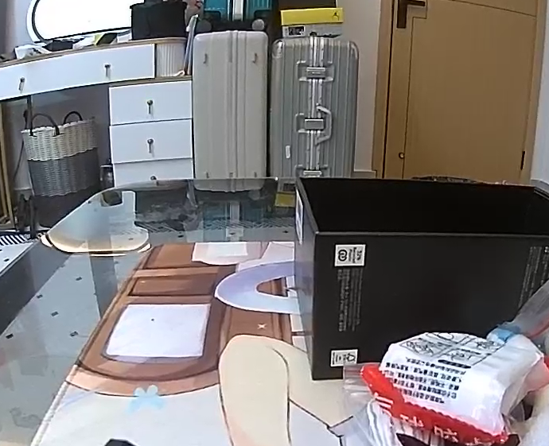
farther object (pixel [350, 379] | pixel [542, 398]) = pixel [350, 379]
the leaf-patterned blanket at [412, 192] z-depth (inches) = not in this picture
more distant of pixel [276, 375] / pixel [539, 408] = pixel [276, 375]
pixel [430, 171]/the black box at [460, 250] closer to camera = black box at [460, 250]
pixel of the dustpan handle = no dustpan handle visible
